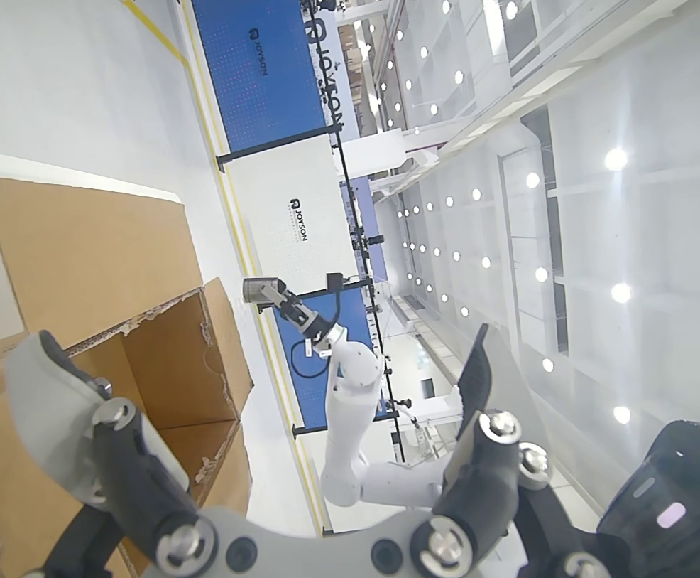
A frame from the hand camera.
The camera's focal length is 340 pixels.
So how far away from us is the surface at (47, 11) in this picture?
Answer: 124.2 cm.
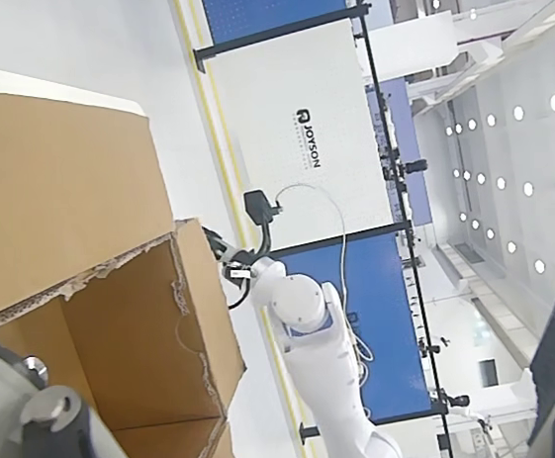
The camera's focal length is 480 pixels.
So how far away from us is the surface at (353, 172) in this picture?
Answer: 317.2 cm.
